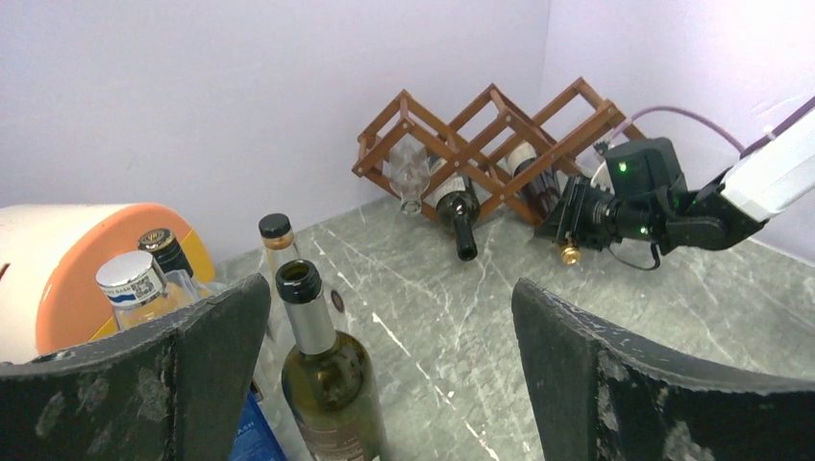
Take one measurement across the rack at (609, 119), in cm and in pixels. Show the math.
Real size ≈ 20.9 cm
Opposite edges: (486, 89), (493, 209)
Size in pixels = √((493 - 486)² + (209 - 89)²) = 120 px
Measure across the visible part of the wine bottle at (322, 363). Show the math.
Real size ≈ 6.8 cm
Opposite edges: (282, 371), (368, 355)
Size in pixels = √((368 - 282)² + (371 - 355)²) = 87 px
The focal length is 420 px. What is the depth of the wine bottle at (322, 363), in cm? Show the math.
Distance = focal length · real size / size in pixels = 420 · 6.8 / 87 = 32.8 cm
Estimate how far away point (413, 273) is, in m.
0.690
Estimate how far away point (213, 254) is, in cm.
74.0
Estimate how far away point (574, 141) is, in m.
0.640
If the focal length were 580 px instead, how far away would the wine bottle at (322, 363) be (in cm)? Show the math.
Distance = focal length · real size / size in pixels = 580 · 6.8 / 87 = 45.3 cm
